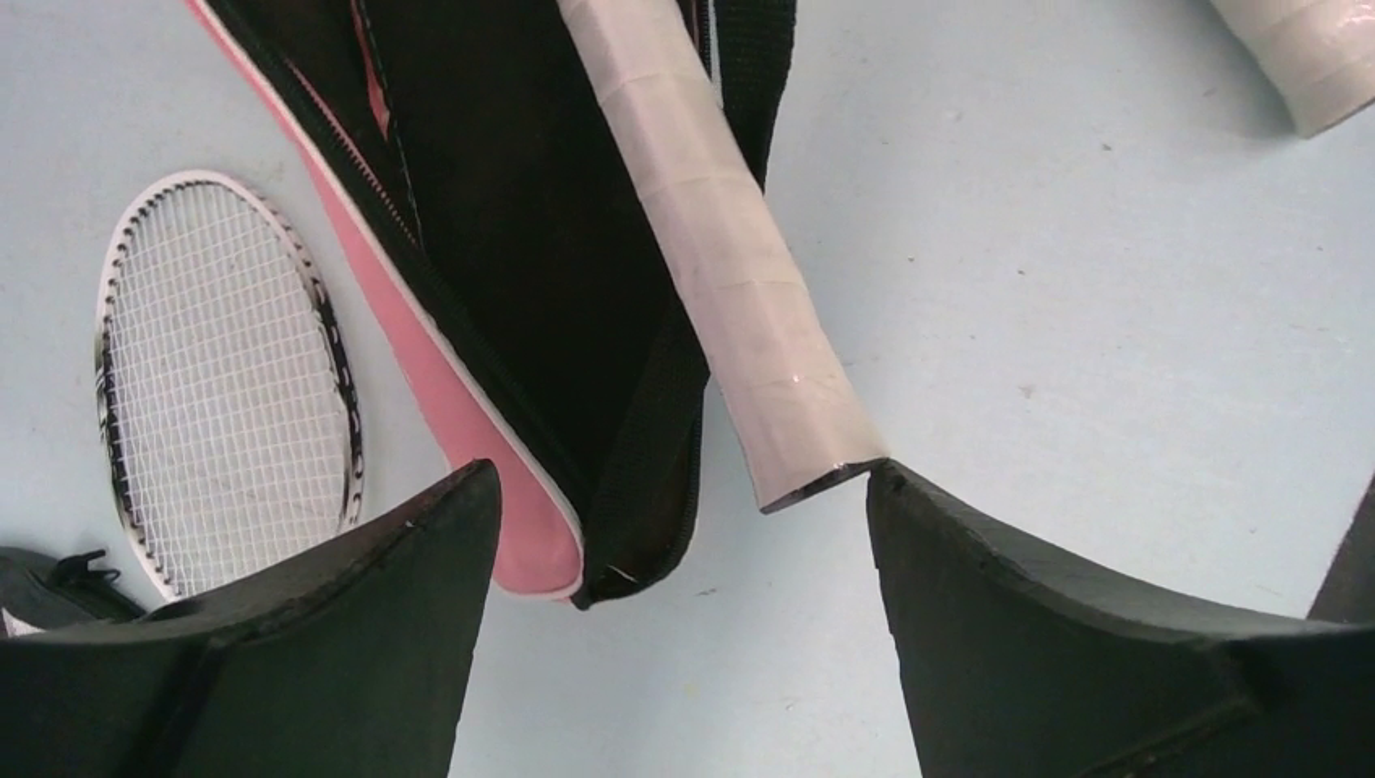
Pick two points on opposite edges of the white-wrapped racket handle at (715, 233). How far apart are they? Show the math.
True size ≈ 2.4 cm
Opposite edges: (664, 257), (767, 210)
Size in the image = √((767 − 664)² + (257 − 210)²) = 113 px
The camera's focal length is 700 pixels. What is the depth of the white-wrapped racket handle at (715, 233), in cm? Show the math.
Depth = focal length × true size / size in the image = 700 × 2.4 / 113 = 14.9 cm
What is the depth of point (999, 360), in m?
0.22
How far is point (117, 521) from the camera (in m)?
0.42
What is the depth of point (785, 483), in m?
0.14
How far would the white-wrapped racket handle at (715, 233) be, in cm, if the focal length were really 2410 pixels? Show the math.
Depth = focal length × true size / size in the image = 2410 × 2.4 / 113 = 51.2 cm
